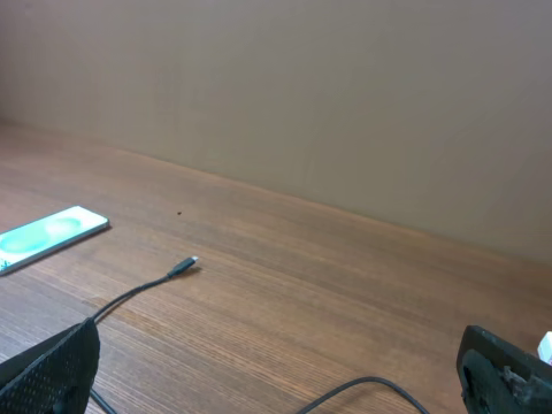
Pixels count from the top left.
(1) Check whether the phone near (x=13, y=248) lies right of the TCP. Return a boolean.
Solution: false
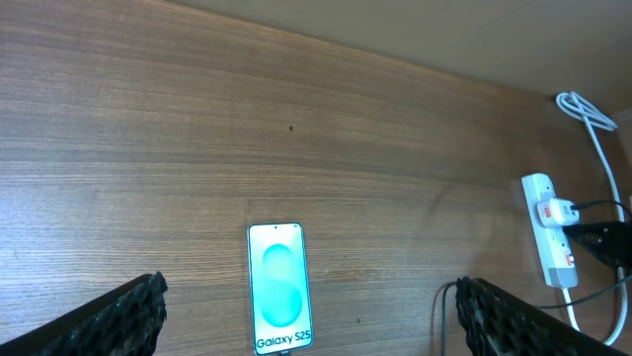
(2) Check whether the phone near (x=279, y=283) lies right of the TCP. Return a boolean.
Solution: false
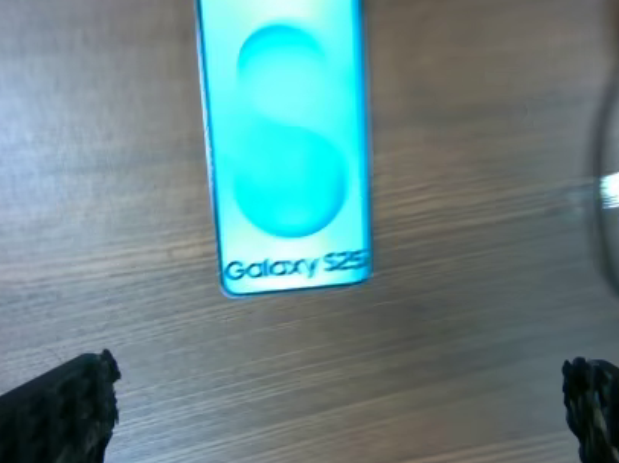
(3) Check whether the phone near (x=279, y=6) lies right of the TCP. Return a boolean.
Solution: false
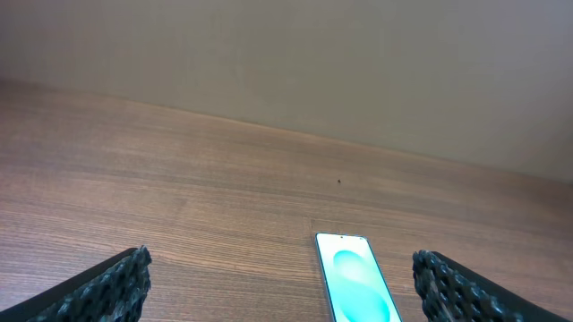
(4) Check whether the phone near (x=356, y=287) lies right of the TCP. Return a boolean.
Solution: true
